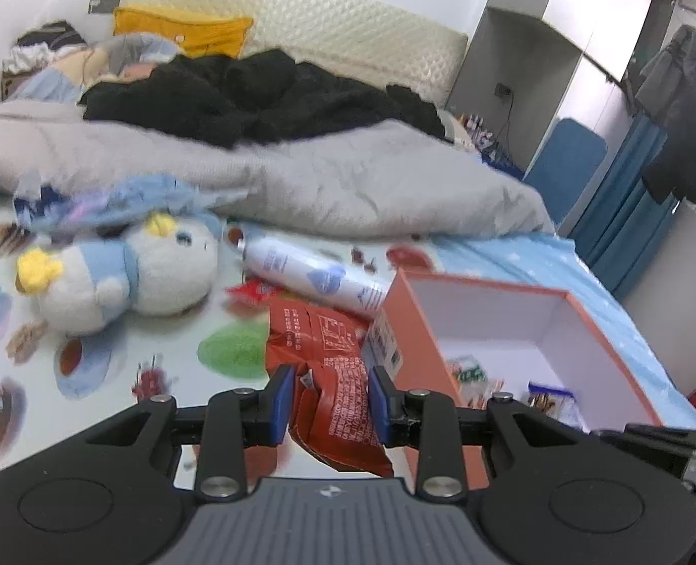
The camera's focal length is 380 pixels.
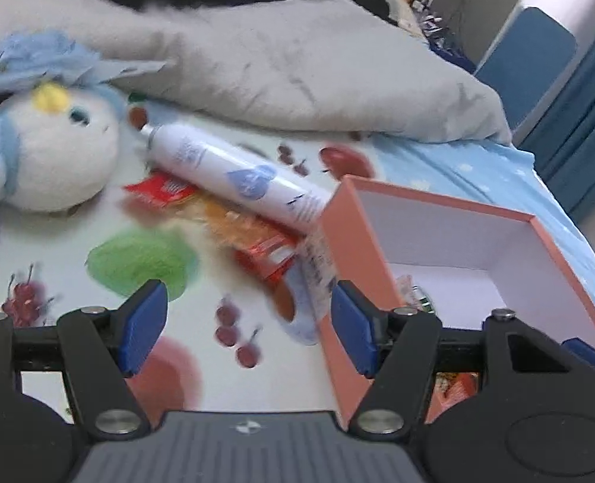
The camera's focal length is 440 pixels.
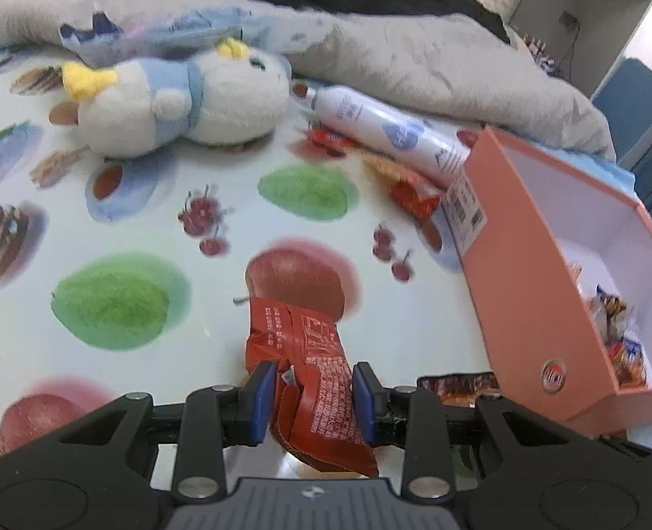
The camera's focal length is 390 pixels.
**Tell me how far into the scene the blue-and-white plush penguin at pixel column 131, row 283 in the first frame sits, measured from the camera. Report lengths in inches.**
14.1 inches

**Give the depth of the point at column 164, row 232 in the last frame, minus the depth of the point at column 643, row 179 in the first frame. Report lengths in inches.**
-35.2 inches

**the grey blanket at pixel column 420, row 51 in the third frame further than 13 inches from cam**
Yes

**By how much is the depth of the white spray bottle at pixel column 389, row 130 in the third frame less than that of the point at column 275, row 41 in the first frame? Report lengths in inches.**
42.4 inches

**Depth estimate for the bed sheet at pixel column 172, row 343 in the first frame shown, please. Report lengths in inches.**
15.7 inches

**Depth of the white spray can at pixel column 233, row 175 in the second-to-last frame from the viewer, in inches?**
18.4 inches

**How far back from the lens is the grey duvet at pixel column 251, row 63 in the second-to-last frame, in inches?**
24.2 inches

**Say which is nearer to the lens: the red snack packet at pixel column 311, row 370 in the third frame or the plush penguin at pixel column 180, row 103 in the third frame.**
The red snack packet

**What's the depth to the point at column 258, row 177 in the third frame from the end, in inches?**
22.8 inches

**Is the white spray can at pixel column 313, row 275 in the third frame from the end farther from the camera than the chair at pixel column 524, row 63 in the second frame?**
No

